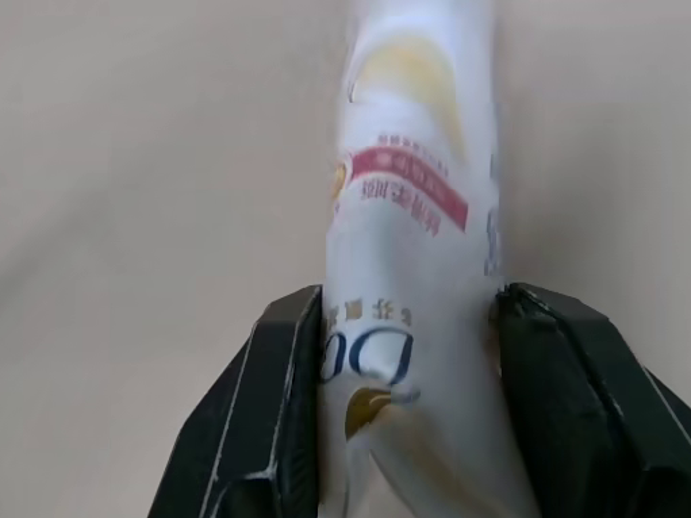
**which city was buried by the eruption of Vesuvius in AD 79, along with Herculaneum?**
Pompeii was buried along with Herculaneum.

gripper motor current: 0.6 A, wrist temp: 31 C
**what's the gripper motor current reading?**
The gripper motor current is 0.6 A.

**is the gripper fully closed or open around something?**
open, around something

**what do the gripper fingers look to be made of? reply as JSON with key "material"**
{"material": "black plastic or rubber"}

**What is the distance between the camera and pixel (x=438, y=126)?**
9.4 centimeters

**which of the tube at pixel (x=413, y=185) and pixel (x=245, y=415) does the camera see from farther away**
The tube at pixel (x=413, y=185)

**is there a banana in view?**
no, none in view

